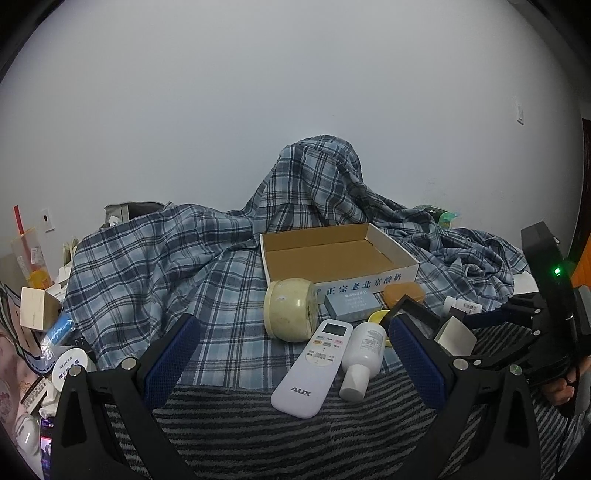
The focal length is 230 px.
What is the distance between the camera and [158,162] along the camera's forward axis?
0.490 metres

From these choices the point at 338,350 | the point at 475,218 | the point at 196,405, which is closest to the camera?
the point at 196,405

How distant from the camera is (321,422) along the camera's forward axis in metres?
0.132

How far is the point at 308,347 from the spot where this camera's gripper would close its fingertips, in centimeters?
10.9

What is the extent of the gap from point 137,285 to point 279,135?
18.24 inches

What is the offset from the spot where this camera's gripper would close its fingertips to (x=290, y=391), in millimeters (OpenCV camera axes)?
(-4, 80, 27)

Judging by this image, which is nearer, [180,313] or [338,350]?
[338,350]

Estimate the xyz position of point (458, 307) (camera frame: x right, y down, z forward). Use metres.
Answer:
(0.218, 0.078, 0.238)

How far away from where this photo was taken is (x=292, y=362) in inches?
8.95

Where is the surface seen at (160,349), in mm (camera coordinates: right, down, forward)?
(-54, 40, 72)

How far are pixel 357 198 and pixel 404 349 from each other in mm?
444

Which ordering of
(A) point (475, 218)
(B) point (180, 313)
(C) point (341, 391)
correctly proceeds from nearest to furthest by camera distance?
(C) point (341, 391) < (B) point (180, 313) < (A) point (475, 218)

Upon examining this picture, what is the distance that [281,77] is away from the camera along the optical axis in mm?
454

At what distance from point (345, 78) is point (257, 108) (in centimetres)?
25.3

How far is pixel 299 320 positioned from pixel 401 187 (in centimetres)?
58.9

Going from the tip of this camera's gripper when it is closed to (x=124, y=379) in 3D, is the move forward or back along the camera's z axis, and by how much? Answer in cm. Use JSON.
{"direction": "back", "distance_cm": 8.0}

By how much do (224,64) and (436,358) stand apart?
2.158 feet

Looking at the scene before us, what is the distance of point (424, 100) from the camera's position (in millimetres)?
515

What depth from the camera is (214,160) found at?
52.0cm

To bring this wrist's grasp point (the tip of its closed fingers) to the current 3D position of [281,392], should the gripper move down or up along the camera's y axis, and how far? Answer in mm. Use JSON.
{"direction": "down", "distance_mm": 80}

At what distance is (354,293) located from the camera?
30.4 centimetres

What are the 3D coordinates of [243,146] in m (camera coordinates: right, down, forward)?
(-0.130, -0.257, 0.519)

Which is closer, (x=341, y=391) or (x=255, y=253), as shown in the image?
(x=341, y=391)

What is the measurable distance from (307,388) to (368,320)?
0.458ft

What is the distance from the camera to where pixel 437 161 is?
24.01 inches

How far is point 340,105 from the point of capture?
50.6 centimetres

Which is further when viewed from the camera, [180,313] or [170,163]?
[170,163]
